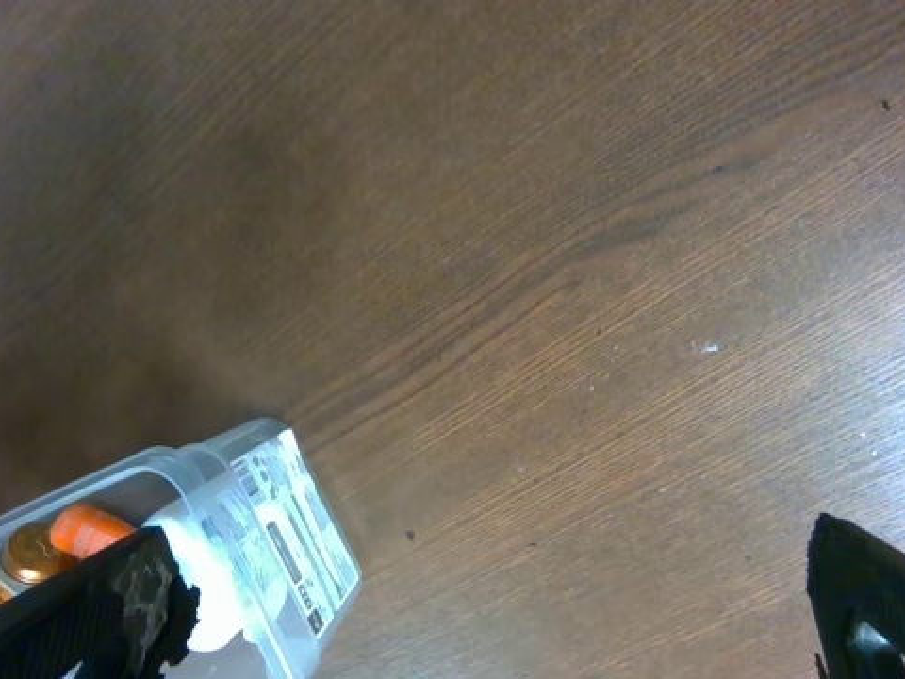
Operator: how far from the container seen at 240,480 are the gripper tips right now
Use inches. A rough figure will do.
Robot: The container seen at 240,480 is located 8 inches from the end effector's fingertips.
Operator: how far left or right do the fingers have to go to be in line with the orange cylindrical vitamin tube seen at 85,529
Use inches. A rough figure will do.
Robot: To line the gripper up with the orange cylindrical vitamin tube seen at 85,529, it needs to move 9 inches left.
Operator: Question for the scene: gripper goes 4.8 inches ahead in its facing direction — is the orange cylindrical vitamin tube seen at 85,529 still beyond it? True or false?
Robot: True
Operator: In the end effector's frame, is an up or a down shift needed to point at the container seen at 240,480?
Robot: To aim directly at the container seen at 240,480, the end effector must shift, in its own frame, down.
